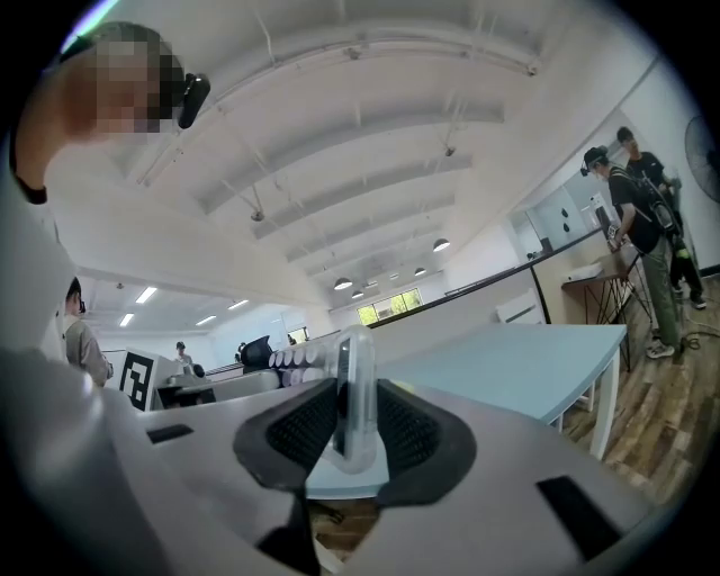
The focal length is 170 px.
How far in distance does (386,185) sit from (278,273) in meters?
3.314

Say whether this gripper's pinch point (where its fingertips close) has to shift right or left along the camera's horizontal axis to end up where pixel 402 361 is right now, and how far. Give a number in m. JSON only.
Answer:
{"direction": "right", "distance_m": 0.243}

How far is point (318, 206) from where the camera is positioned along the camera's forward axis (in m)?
3.325

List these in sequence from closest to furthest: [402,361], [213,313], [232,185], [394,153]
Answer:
[402,361] → [232,185] → [394,153] → [213,313]

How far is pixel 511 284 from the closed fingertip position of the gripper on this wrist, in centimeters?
133.6

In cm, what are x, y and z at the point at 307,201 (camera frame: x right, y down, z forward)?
(-109.4, -189.8, 322.1)

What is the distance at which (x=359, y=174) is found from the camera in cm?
295.7

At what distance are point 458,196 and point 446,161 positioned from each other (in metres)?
1.584

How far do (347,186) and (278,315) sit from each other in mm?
4044

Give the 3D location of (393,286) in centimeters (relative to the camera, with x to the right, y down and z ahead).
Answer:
(118.3, -23.3, 602.3)

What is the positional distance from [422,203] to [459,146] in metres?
1.906

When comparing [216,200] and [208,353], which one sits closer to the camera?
[216,200]

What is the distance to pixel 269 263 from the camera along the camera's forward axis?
3.837 m

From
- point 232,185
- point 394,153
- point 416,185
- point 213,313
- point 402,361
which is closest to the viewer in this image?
point 402,361

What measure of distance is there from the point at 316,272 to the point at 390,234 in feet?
9.208

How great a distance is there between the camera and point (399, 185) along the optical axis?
3470 mm

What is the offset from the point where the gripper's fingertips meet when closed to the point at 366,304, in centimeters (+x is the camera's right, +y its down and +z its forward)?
(22.2, 36.1, 596.6)

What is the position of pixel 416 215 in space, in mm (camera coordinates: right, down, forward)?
(1671, -2288, 4635)

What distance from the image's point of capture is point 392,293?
6.022 metres

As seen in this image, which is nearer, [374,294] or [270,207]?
[270,207]

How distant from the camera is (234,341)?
15.682 feet

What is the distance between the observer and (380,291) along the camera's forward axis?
6038 millimetres

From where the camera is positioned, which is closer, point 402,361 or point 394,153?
point 402,361

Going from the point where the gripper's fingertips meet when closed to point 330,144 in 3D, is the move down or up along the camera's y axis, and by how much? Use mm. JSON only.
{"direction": "up", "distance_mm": 2137}

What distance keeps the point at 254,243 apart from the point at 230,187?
1.934 m

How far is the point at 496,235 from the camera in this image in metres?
3.620

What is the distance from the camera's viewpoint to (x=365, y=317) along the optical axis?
237.50 inches
